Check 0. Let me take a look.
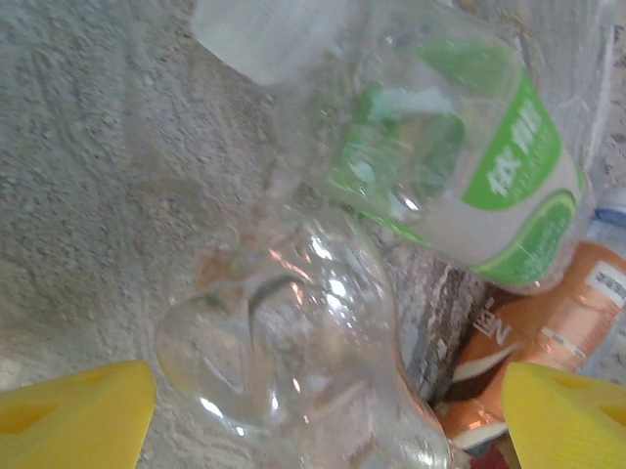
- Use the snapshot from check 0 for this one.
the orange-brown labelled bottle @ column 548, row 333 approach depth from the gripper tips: 0.091 metres
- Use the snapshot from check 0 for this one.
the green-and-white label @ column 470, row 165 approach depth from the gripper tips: 0.026 metres
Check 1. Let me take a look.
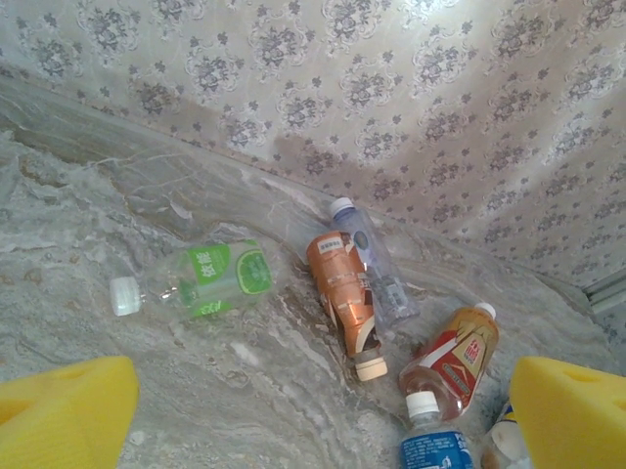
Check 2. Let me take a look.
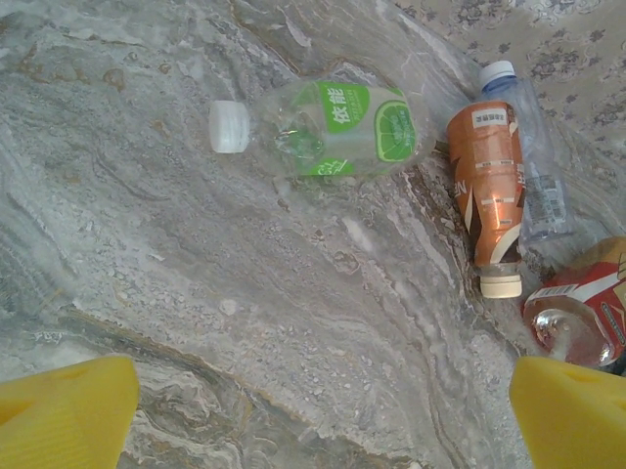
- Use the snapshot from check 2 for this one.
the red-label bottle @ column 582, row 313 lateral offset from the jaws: Right by 0.209 metres
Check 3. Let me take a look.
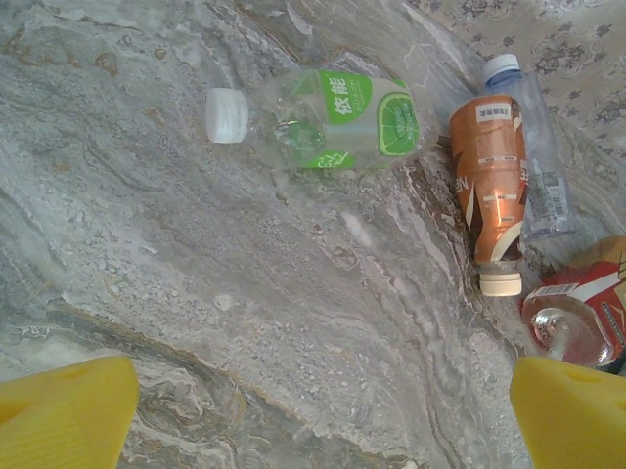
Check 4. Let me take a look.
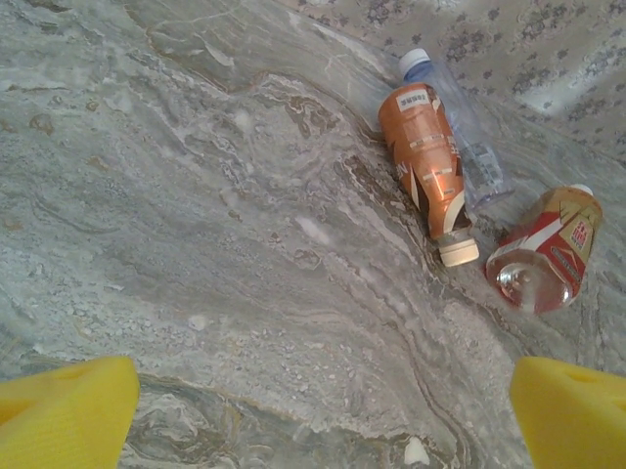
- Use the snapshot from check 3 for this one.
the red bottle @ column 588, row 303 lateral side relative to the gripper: Right
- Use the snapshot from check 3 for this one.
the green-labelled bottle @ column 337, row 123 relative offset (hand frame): Right by 0.009 metres, up by 0.031 metres, forward by 0.177 metres
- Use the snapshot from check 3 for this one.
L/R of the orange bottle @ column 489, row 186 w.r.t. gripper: Right
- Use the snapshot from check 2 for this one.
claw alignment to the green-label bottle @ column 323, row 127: Right by 0.000 metres, up by 0.028 metres
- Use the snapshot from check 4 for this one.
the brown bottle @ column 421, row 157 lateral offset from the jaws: Right by 0.085 metres
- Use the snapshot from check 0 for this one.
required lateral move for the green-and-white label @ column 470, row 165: Right
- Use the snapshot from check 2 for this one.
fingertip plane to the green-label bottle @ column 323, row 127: 0.180 metres
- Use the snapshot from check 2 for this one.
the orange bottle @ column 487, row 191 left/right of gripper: Right
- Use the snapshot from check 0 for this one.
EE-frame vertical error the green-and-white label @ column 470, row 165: Up by 0.046 metres
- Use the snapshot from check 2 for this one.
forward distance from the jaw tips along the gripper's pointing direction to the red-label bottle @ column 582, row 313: 0.182 metres
